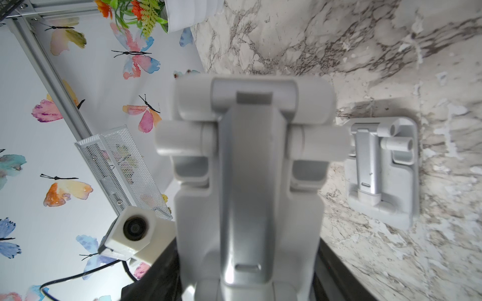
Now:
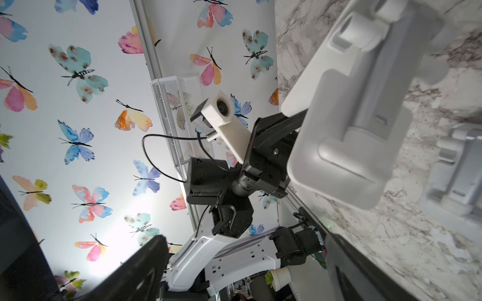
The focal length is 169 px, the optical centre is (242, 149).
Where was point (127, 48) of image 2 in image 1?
[45, 117]
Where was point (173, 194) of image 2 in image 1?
hidden
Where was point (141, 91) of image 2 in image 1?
[72, 157]
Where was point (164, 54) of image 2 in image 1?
[91, 112]
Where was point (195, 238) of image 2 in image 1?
out of view
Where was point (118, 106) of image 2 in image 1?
[44, 181]
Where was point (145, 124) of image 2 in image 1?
[84, 190]
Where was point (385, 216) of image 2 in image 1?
[334, 218]
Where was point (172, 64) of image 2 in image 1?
[103, 120]
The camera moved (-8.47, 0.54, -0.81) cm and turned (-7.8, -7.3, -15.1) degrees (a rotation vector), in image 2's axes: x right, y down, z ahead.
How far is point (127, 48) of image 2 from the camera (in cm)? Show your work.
Same point in image 1: (45, 117)
Lens distortion: small, but non-square pixels can throw off triangulation
Estimated depth: about 50.4 cm
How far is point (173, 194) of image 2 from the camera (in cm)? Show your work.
Same point in image 1: hidden, so can't triangulate
Estimated depth: about 69.7 cm
